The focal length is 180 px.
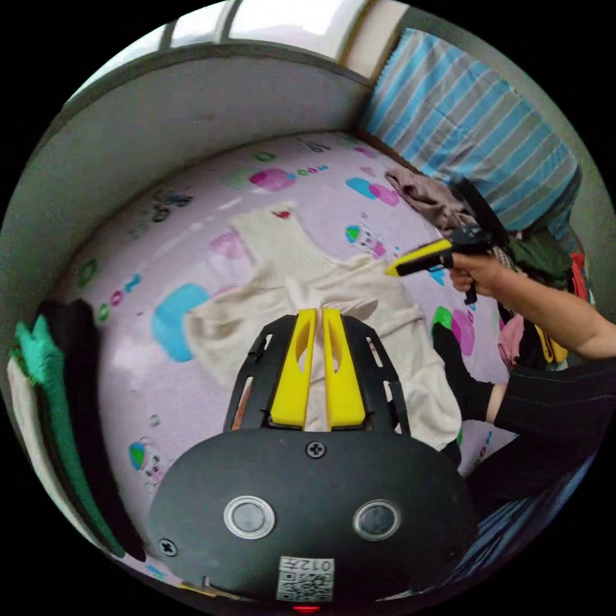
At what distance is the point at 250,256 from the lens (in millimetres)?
303

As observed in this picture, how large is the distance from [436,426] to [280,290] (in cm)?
33.9

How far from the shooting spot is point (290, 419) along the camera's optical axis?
0.061 m

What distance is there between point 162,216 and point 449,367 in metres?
0.698

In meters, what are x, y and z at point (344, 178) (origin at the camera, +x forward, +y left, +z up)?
(0.469, -0.104, 0.422)

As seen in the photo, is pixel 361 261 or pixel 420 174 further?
pixel 420 174

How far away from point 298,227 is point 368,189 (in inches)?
12.85

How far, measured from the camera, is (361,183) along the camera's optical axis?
0.480 m

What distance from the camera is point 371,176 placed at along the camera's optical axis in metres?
0.523

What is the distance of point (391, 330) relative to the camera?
301 mm

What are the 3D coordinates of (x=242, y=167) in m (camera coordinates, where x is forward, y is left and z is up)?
(0.399, 0.200, 0.418)

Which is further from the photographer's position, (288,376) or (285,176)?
(285,176)

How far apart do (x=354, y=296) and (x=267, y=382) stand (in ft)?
0.862

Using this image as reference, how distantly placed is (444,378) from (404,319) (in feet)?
0.434

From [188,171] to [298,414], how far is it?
66.3 cm

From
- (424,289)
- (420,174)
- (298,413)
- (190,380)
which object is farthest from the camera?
(420,174)

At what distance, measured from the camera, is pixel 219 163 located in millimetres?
395

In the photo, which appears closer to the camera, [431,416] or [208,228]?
[431,416]

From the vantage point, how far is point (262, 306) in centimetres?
27.3

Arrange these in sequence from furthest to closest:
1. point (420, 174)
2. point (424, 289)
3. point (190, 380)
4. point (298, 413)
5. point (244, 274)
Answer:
point (420, 174), point (424, 289), point (244, 274), point (190, 380), point (298, 413)

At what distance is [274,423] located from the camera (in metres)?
0.061

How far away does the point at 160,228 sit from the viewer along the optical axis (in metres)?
0.286

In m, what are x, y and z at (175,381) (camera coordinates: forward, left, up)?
(0.212, 0.203, -0.103)
